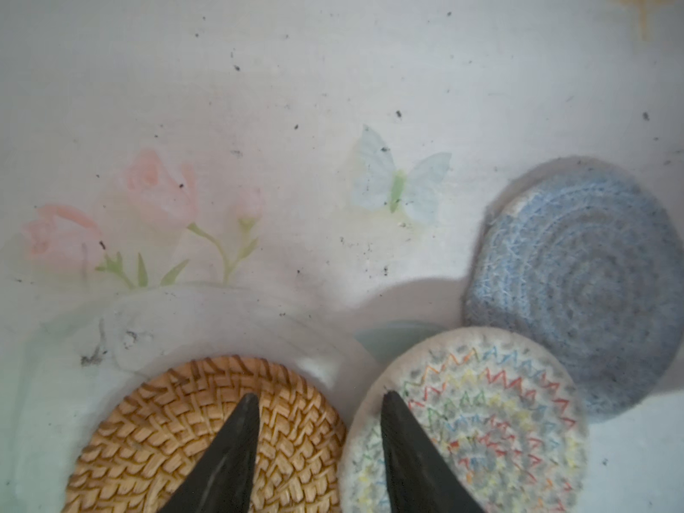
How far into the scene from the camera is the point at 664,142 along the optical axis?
0.15 m

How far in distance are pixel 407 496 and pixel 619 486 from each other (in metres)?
0.14

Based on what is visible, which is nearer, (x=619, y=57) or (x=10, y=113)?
(x=10, y=113)

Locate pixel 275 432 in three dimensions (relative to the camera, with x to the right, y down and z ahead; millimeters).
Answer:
(-25, 62, 108)

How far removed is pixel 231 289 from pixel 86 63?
0.09m

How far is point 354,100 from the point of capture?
117mm

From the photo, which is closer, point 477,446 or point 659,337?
point 477,446

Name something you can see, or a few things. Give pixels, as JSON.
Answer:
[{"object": "rattan coaster", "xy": [206, 439]}]

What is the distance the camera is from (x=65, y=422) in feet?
0.33

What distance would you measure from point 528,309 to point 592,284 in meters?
0.03

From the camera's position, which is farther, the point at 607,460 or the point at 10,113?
the point at 607,460

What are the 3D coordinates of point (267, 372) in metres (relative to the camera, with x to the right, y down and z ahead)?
(-0.029, 0.041, 0.109)

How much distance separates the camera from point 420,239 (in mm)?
124

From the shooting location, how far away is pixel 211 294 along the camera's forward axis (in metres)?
0.11

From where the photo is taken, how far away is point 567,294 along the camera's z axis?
0.13 metres

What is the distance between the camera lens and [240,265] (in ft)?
0.36

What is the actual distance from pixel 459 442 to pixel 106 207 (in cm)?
15.9

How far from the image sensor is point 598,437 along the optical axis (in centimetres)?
14.0
